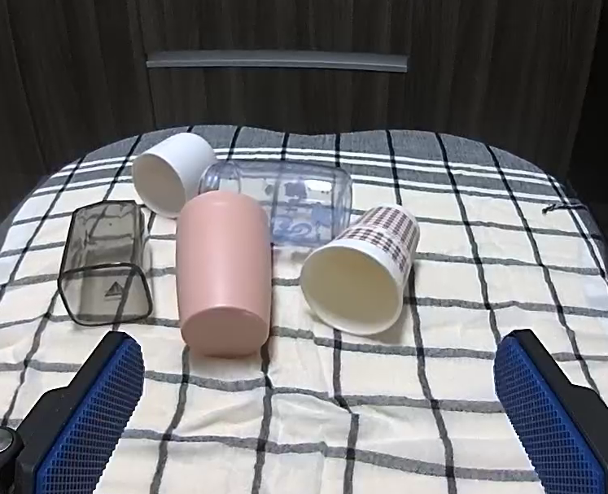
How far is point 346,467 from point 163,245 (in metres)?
0.259

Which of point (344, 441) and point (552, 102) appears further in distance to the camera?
point (552, 102)

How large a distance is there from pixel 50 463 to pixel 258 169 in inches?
14.21

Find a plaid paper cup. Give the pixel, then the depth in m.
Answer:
(360, 268), 0.329 m

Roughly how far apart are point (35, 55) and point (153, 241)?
0.958m

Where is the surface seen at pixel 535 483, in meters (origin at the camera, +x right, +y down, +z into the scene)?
(0.135, 0.143, 0.252)

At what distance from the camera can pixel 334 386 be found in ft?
1.059

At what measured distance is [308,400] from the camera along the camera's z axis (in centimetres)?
31.1

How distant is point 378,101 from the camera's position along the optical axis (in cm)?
106.3

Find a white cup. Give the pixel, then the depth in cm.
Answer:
(172,172), 43.6 cm

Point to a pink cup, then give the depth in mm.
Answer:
(222,271), 327 mm

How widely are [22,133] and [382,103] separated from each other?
36.72 inches

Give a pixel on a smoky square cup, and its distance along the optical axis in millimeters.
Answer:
(106, 264), 373 millimeters

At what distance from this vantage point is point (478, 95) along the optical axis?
1020 millimetres

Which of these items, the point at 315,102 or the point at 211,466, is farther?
the point at 315,102

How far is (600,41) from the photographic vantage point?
83.5cm

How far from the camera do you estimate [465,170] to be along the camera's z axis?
52.7 cm

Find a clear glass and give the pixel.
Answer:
[282, 201]

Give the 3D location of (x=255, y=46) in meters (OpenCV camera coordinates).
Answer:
(-0.106, -0.429, 1.020)

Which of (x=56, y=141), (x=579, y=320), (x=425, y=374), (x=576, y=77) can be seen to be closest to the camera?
(x=425, y=374)

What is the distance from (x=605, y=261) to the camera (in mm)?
404

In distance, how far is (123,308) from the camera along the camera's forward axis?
14.81 inches
